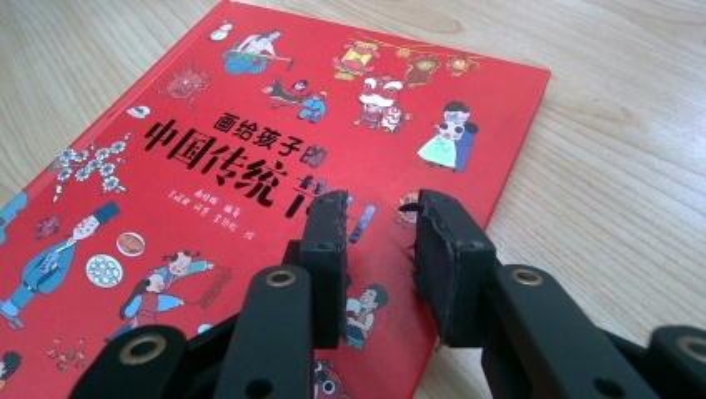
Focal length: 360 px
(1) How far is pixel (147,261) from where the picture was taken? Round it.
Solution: About 0.13 m from the camera.
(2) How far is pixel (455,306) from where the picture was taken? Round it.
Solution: About 0.07 m from the camera.
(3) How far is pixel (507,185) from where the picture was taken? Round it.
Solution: About 0.13 m from the camera.
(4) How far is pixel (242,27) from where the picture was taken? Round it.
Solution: About 0.19 m from the camera.
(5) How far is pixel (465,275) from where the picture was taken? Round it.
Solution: About 0.07 m from the camera.
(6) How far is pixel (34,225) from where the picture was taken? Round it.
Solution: About 0.14 m from the camera.
